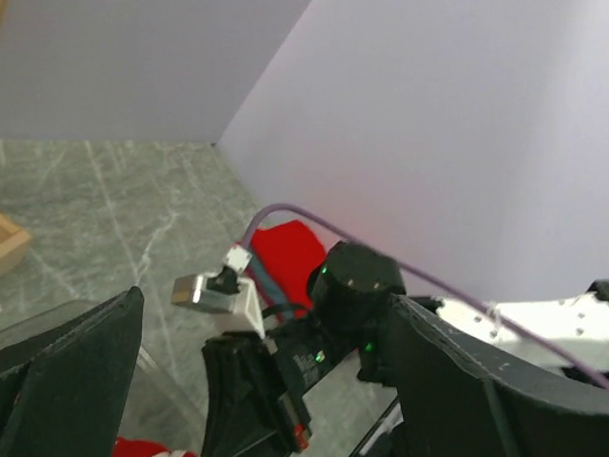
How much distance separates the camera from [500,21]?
782 mm

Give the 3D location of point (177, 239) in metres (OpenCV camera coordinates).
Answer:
(-0.224, 0.020, 0.794)

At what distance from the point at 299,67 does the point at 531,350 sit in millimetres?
750

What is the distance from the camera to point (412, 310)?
125 millimetres

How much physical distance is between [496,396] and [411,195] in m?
0.848

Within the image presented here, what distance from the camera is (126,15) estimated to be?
688mm

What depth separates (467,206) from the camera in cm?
84.7

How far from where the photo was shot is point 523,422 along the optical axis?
0.065m

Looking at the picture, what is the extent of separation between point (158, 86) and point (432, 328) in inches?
33.49

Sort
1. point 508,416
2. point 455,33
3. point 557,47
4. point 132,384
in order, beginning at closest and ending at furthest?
1. point 508,416
2. point 132,384
3. point 557,47
4. point 455,33

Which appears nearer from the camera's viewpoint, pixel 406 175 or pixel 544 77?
pixel 544 77

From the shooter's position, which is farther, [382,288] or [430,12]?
[430,12]

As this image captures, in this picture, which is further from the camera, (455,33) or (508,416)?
(455,33)

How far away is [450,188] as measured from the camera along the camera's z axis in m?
0.858

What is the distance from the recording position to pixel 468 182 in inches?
33.08

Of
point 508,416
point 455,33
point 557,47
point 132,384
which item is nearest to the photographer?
point 508,416

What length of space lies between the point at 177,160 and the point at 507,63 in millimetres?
645

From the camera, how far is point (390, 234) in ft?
3.056

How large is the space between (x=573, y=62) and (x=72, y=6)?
2.459 ft

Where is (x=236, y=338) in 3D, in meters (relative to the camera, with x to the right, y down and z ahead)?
(-0.053, 0.086, 0.352)

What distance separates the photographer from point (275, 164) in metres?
1.052

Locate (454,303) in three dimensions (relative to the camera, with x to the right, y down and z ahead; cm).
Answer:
(14.9, 7.5, 45.6)

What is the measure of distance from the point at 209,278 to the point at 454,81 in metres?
0.659
